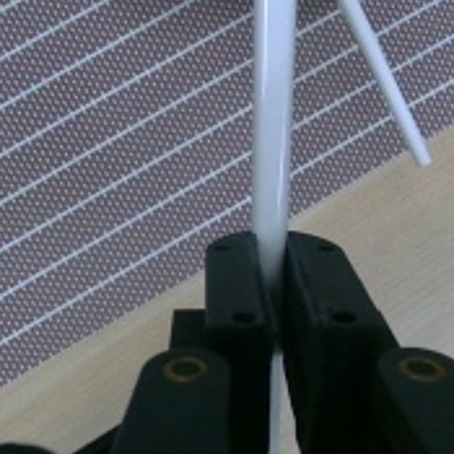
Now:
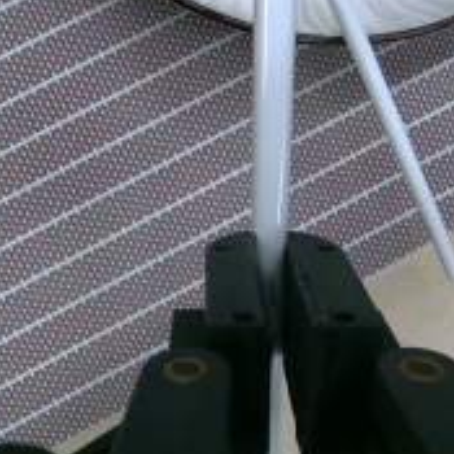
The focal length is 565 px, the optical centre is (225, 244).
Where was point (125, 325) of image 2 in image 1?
[103, 241]
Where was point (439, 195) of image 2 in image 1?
[412, 102]
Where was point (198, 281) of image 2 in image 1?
[174, 195]
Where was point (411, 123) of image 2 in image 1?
[380, 30]
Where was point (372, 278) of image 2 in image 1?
[348, 188]
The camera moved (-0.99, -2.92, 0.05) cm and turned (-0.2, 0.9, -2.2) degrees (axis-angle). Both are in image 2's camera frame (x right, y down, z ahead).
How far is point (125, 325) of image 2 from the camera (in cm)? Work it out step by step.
In image 1: (103, 241)
Lens distortion: small
Without the rotation = (103, 241) rotated by (0.2, -0.9, 2.2) degrees = (94, 234)
Disparity in y = 234 - 325 = -91 px
Pixels from centre = 234 - 244 = -10 px
Depth = (focal length * move down - pixels from centre * move ahead) / disparity = (565 * (-2.92) - (-10) * 0.05) / (-91) = (-1649.8 - (-0.5)) / (-91) = -1649.3 / (-91) = 18.1 cm
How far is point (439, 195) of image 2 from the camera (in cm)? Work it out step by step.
In image 1: (412, 102)
Lens distortion: small
Without the rotation = (412, 102) rotated by (0.2, -0.9, 2.2) degrees = (408, 108)
Disparity in y = 108 - 195 = -87 px
Pixels from centre = 108 - 244 = -136 px
Depth = (focal length * move down - pixels from centre * move ahead) / disparity = (565 * (-2.92) - (-136) * 0.05) / (-87) = (-1649.8 - (-6.8)) / (-87) = -1643 / (-87) = 18.9 cm
